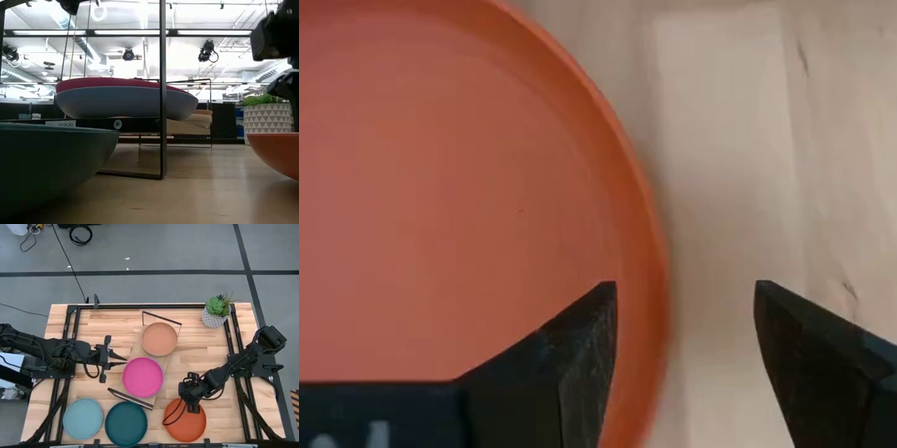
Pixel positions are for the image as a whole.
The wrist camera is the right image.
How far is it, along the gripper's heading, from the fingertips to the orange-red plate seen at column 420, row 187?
approx. 3 cm
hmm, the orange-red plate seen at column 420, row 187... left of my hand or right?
left
